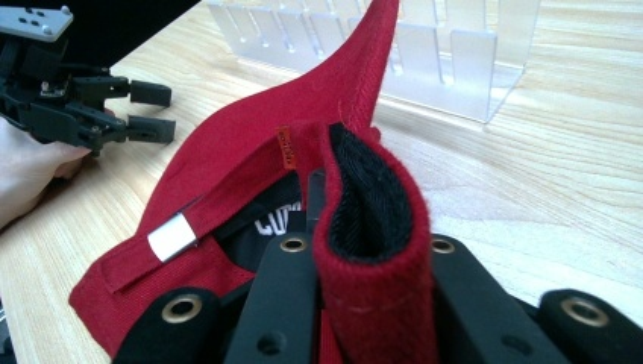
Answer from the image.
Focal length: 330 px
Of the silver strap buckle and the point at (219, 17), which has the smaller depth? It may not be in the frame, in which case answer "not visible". the silver strap buckle
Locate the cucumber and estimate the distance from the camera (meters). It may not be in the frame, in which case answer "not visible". not visible
